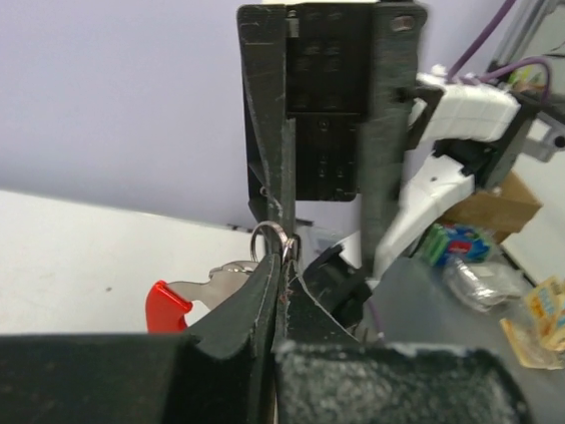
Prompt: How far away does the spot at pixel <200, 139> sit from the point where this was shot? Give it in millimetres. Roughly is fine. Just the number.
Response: 716

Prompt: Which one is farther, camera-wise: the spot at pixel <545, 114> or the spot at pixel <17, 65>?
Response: spot at pixel <17, 65>

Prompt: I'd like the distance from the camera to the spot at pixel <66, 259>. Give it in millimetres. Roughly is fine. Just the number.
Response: 584

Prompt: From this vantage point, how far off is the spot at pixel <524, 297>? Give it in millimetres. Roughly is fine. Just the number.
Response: 737

